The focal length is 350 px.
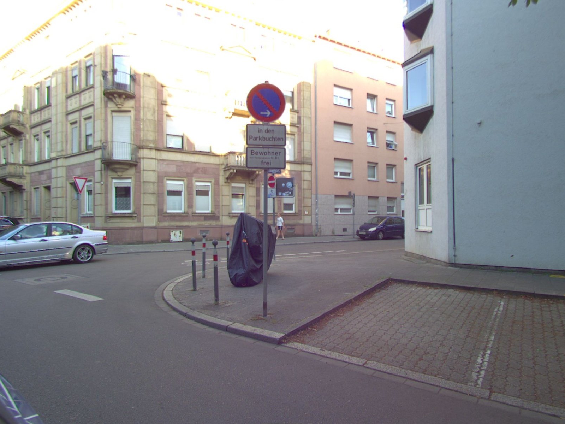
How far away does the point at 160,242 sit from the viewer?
1940cm

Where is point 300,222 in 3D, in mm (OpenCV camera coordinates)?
(1258, 716, 24685)

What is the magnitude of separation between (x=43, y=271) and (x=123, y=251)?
22.5 feet

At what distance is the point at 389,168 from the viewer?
30723 mm

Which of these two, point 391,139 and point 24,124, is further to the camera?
point 391,139

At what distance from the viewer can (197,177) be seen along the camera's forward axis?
68.1 feet

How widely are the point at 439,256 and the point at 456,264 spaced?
79 centimetres

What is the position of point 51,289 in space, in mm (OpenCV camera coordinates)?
(-4940, 1603, 7522)

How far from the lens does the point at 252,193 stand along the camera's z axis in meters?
22.5

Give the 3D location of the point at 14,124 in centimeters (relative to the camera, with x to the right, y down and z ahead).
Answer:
(-1845, -587, 2423)

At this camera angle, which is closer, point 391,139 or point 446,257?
point 446,257

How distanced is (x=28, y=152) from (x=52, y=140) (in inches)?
154

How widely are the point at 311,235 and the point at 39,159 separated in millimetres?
19217

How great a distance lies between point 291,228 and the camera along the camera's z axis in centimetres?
2419

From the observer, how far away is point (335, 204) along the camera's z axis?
1052 inches

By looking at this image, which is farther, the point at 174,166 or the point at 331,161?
the point at 331,161

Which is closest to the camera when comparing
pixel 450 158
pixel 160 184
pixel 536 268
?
pixel 536 268

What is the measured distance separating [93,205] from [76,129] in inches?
200

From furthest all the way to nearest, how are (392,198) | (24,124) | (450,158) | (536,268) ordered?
(392,198) > (24,124) > (450,158) > (536,268)

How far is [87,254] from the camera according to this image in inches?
461

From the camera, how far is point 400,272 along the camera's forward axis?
8317mm

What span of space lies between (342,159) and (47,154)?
20.7 m

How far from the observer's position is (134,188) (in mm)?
18888
